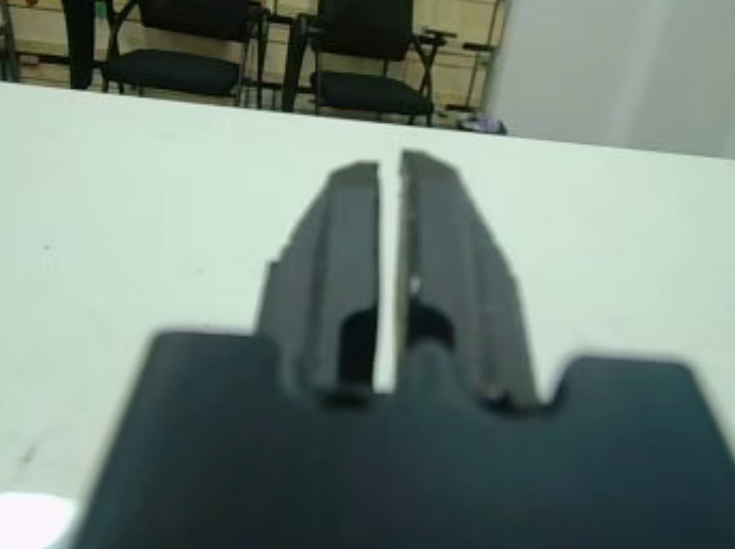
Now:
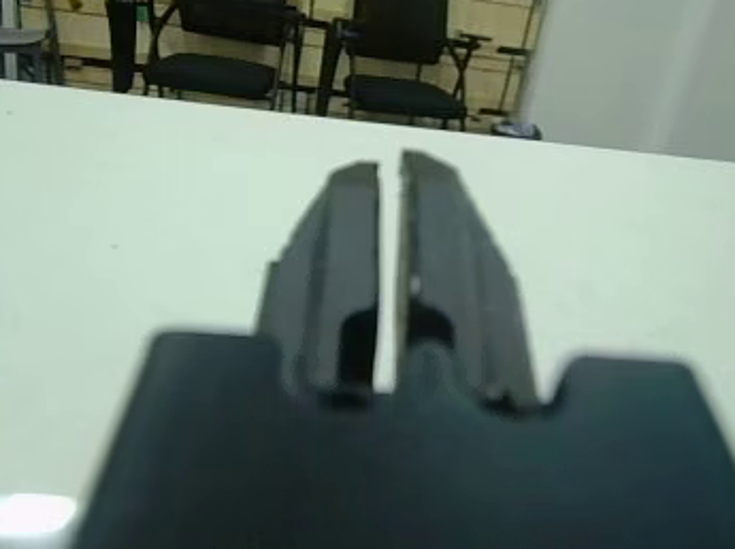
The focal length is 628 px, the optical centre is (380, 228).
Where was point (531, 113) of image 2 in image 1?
[496, 109]
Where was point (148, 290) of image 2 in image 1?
[89, 294]
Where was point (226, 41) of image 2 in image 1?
[189, 37]
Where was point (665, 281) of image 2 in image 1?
[621, 275]
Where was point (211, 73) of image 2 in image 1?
[174, 70]
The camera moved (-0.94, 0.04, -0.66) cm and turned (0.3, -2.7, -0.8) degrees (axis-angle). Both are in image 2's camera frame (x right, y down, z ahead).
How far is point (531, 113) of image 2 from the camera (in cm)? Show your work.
In image 1: (496, 109)
Lens distortion: small
Without the rotation = (496, 109) rotated by (-0.3, 2.7, 0.8) degrees = (528, 113)
Shift in x = 528 − 531 = -3 px, too small to triangulate
Depth by eye ≈ 260.5 cm
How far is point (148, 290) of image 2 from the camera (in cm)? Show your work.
In image 1: (89, 294)
Lens distortion: small
Without the rotation = (89, 294) rotated by (-0.3, 2.7, 0.8) degrees = (123, 292)
Shift in x = 123 − 148 = -25 px
Pixels from centre = 123 − 380 = -257 px
Depth = (focal length × move right − pixels from centre × move ahead) ÷ shift = (628 × (-0.94) − (-257) × (-0.66)) ÷ (-25) = (-590.32 − 169.62) ÷ (-25) = -759.94 ÷ (-25) = 30.4 cm
